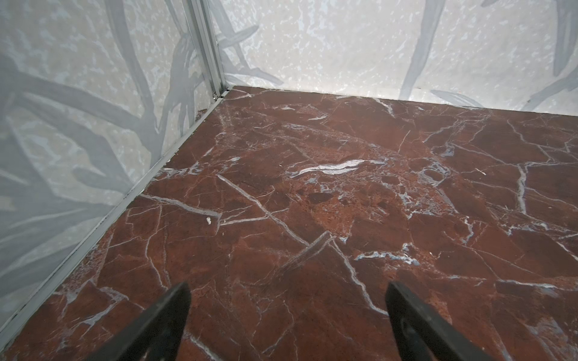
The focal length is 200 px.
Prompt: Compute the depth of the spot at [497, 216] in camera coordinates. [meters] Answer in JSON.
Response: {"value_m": 0.207}

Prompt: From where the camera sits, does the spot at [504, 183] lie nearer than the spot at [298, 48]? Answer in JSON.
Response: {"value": true}

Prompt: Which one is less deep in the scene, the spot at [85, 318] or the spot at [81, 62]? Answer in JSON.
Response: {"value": "spot at [85, 318]"}

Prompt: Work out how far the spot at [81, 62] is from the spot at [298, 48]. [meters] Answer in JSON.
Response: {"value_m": 0.316}

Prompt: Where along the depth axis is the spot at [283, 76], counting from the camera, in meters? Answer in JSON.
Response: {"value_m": 0.425}

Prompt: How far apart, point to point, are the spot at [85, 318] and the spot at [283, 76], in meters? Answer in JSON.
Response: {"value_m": 0.430}

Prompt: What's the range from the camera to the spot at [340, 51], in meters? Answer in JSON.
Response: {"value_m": 0.372}

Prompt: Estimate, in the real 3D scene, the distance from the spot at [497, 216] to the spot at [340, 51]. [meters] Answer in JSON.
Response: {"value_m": 0.326}

